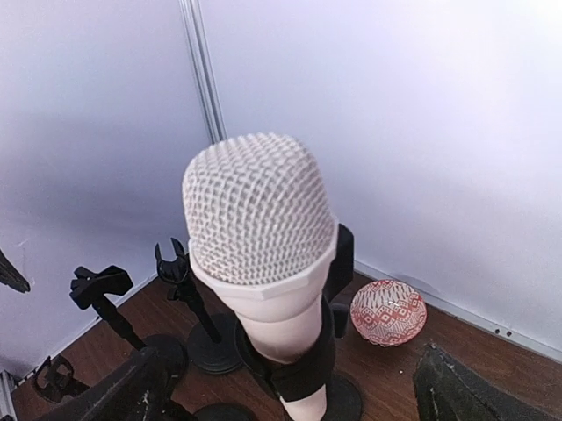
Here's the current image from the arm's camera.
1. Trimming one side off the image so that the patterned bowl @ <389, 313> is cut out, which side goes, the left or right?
right
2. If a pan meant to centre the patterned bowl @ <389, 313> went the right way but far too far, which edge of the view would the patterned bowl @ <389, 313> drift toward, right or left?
left
